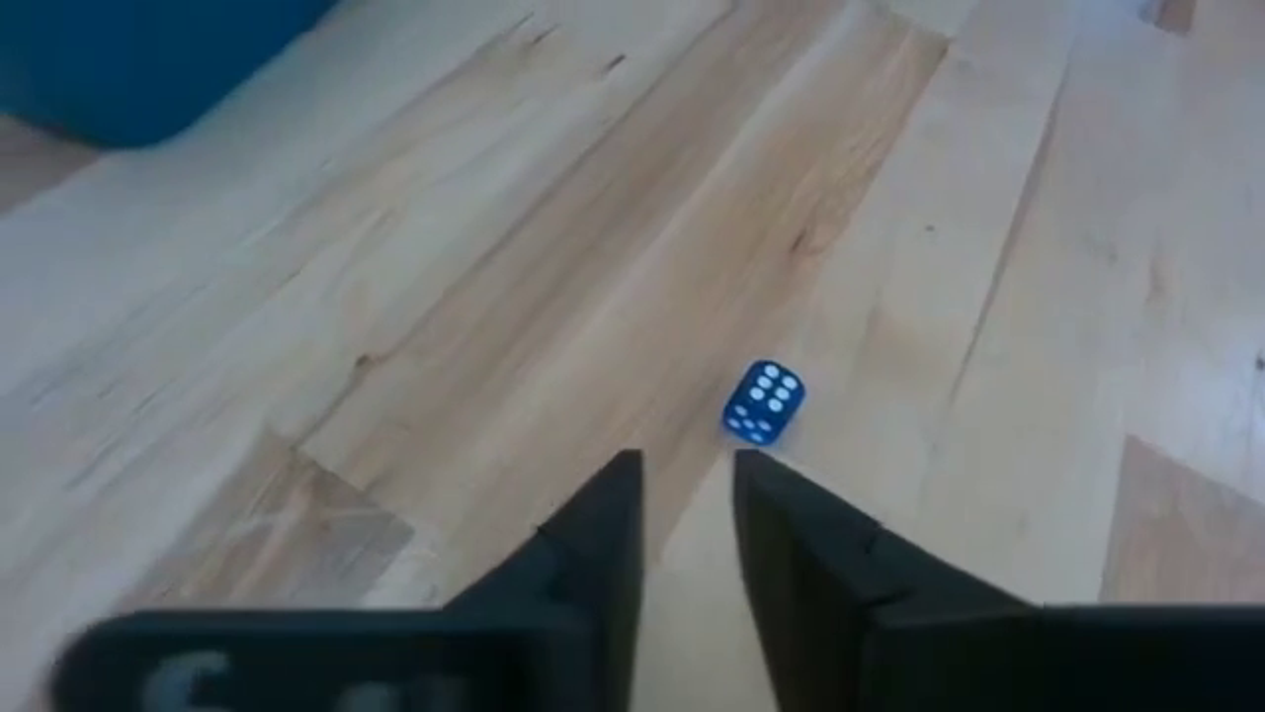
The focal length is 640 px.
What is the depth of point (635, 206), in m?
0.181
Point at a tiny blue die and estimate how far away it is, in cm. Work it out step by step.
Position in the image: (765, 402)
Edge pixels: (740, 440), (785, 368)
Size in the image = sqrt((785 - 740)^2 + (440 - 368)^2) = 85 px
True size: about 1.9 cm
Distance = focal length * true size / size in the image = 640 * 1.9 / 85 = 14.3 cm
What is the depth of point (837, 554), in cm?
6.9
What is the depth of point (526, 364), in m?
0.151
